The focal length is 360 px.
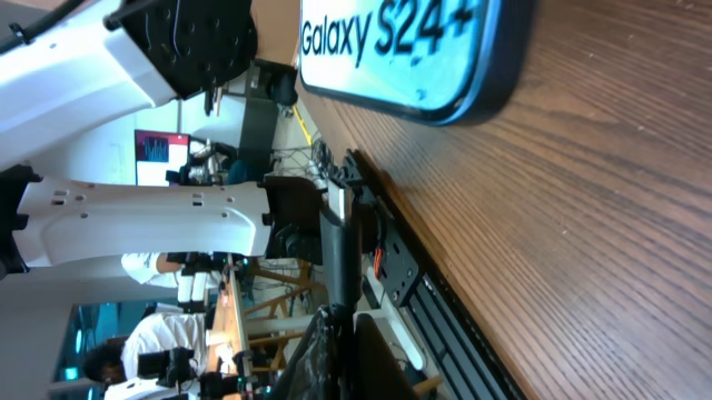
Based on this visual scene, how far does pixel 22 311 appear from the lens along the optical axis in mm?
3644

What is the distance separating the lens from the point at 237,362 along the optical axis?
1475 millimetres

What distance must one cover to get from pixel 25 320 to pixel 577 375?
16.350ft

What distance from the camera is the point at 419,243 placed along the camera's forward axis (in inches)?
16.39

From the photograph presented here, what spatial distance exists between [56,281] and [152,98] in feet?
15.742

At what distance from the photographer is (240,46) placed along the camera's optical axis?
0.728 feet

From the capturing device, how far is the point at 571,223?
0.257 metres

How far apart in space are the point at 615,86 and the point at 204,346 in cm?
235.1

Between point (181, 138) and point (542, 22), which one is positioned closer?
point (542, 22)

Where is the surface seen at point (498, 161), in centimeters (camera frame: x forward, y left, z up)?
(31.8, -12.9, 3.3)

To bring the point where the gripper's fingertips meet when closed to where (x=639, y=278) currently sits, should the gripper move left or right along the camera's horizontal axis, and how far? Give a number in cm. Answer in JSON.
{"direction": "right", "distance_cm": 17.5}

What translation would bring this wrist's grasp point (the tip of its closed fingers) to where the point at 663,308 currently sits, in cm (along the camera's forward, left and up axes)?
(11.2, -18.0, -2.9)

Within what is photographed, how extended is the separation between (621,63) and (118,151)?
152.54 inches

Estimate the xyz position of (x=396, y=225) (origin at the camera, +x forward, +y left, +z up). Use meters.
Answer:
(0.418, -0.050, -0.031)

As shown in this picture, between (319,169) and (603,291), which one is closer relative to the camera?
(603,291)

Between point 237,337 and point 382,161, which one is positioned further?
point 237,337

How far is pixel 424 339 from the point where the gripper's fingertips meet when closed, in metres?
0.305

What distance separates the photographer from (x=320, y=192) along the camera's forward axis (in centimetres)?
41.8

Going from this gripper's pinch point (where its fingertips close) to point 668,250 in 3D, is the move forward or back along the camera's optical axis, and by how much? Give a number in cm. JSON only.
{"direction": "forward", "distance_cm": 11.1}

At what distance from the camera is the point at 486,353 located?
31.1 centimetres

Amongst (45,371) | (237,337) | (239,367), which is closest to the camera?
(239,367)

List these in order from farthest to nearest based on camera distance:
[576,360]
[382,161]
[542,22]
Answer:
[382,161]
[542,22]
[576,360]

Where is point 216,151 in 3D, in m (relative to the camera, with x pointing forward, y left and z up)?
(3.431, 1.303, 0.448)

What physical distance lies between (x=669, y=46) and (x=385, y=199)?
12.87 inches

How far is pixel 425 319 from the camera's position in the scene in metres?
0.370

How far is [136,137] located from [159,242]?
3.092 meters

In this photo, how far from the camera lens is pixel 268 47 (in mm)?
836
